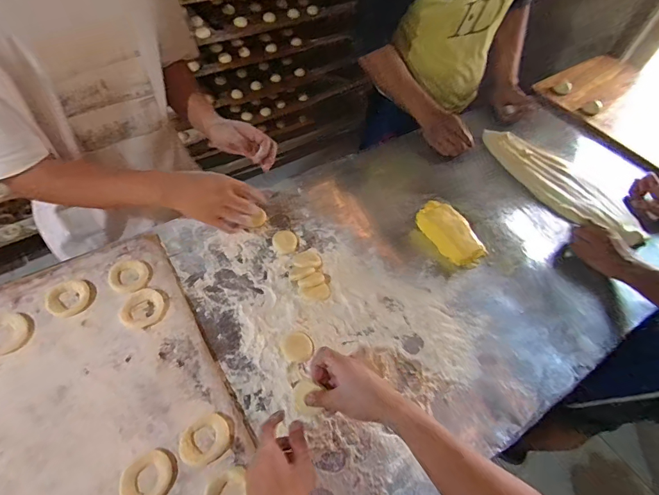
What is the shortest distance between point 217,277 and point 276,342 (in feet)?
0.544

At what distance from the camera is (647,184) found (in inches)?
35.21

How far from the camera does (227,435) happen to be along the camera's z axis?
525 millimetres

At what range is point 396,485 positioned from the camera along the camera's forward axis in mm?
515

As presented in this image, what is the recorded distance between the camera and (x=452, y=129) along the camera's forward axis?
0.920 metres

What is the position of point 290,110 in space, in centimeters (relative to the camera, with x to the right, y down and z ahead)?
(-18.0, -62.4, 171.7)

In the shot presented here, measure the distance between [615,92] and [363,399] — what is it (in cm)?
124.8

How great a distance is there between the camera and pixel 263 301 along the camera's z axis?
658mm

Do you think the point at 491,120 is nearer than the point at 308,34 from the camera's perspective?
Yes

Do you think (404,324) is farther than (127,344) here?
Yes

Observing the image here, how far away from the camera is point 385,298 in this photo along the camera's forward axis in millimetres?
687

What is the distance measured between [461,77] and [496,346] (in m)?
0.721

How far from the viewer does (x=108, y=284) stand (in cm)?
63.2

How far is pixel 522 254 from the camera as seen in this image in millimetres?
772

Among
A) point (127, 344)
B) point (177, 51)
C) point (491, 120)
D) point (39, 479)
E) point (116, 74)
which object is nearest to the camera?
point (39, 479)

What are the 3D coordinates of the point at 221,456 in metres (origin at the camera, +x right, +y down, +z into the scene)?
(-0.146, 0.282, 0.509)

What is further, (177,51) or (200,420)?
(177,51)

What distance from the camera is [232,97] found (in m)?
1.625

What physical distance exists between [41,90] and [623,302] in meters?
1.089

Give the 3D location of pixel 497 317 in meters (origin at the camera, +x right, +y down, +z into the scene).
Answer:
(0.307, 0.128, 0.689)

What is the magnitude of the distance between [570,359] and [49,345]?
842 mm

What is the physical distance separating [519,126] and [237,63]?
1.055 m

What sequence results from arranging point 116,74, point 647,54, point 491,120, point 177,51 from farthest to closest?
1. point 647,54
2. point 491,120
3. point 177,51
4. point 116,74
